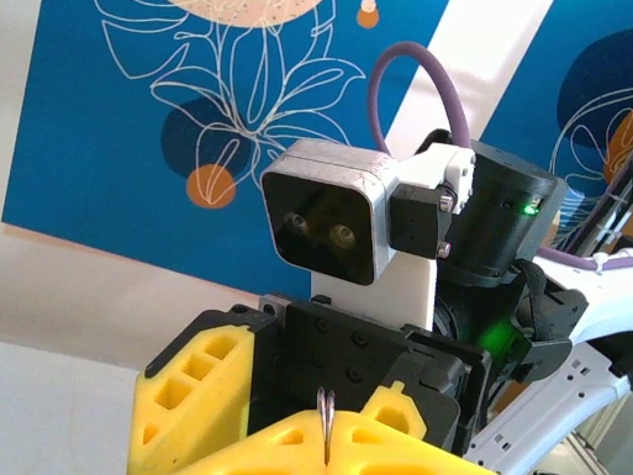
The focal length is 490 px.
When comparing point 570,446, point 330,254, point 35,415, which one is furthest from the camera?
point 570,446

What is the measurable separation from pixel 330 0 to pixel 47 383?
55.8 cm

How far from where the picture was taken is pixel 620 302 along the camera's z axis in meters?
0.352

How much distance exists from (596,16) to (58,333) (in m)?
0.833

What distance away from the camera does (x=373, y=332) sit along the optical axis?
17.4 centimetres

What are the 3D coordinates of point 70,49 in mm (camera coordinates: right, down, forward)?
(-271, -207, 542)

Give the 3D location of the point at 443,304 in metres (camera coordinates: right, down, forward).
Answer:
(0.062, 0.033, 0.235)

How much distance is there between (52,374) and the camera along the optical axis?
58.5 centimetres

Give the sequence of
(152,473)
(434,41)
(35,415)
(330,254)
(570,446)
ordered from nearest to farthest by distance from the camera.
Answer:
(152,473)
(330,254)
(35,415)
(434,41)
(570,446)

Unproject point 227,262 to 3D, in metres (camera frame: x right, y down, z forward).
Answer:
(-0.123, 0.035, 0.675)

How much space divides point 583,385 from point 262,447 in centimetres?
45.5

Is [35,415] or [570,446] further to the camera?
[570,446]

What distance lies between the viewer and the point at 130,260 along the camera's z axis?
2.140 ft

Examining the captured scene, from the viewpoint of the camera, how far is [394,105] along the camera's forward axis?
622 mm

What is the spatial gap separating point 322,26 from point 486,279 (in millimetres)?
442

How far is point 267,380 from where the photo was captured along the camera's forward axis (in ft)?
0.610

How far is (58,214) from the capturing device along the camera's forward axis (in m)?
0.612

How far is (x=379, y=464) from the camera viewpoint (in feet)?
0.228

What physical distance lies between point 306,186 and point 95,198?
1.759 ft

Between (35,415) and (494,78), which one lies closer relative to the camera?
(35,415)

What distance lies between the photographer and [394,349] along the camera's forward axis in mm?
170

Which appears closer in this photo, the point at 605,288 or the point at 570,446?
the point at 605,288

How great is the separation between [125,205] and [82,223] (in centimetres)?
6.1
